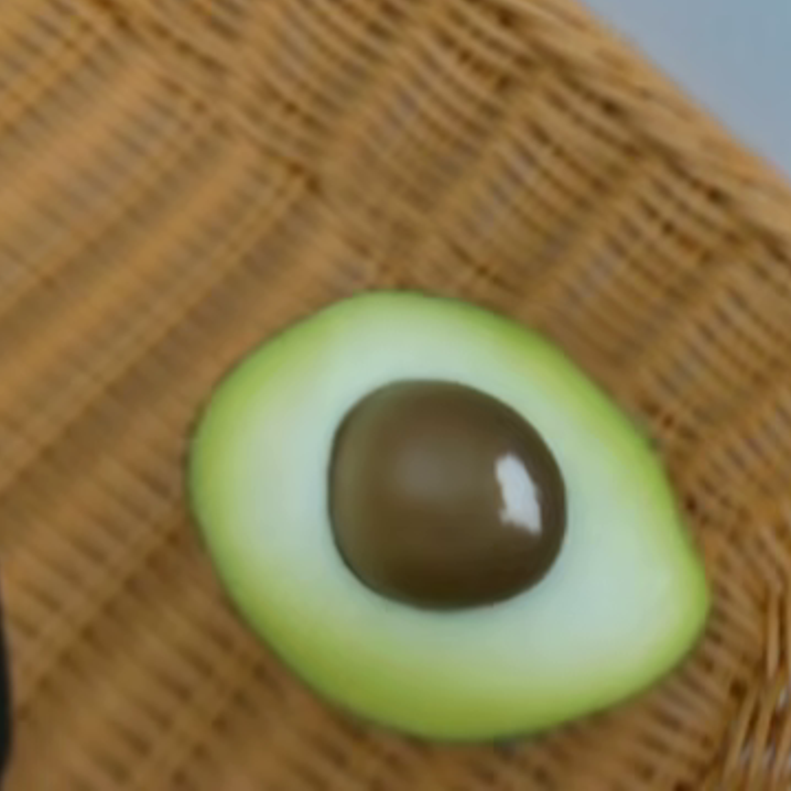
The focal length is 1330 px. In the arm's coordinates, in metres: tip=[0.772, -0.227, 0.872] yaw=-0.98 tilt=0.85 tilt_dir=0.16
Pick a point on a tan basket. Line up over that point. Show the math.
Tan basket: pixel (168, 69)
Where the gripper would land: (213, 690)
Gap right in the image ≈ -0.016 m
Gap up in the image ≈ 0.112 m
Image right, in the arm's axes = (cos(yaw), sin(yaw)) = (cos(-0.98), sin(-0.98)) = (0.557, -0.830)
Image up, in the arm's axes = (-sin(yaw), cos(yaw)) = (0.830, 0.557)
Move = gap right · image right + gap up · image up = -0.016 · (0.557, -0.830) + 0.112 · (0.830, 0.557) = (0.084, 0.076) m
Goal = tip + move = (0.772, -0.227) + (0.084, 0.076) = (0.856, -0.151) m
Length of the move = √(0.084² + 0.076²) = 0.113 m
Lined up before moving (within 0.02 m)? 0.113 ≥ 0.02, so no
